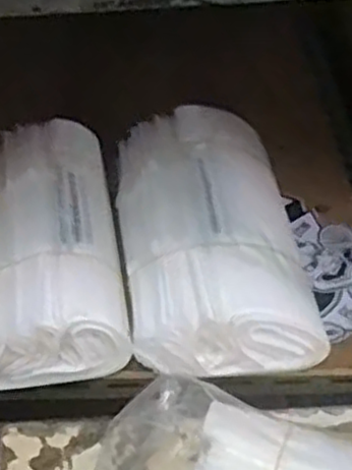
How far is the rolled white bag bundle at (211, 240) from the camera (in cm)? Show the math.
Edges: (211, 107), (211, 377)
Physical size ≈ 24.9 cm
Size in the image = 377 - 107 = 270 px
Focal length ≈ 740 px
Depth = focal length × physical size / size in the image = 740 × 24.9 / 270 = 68.2 cm
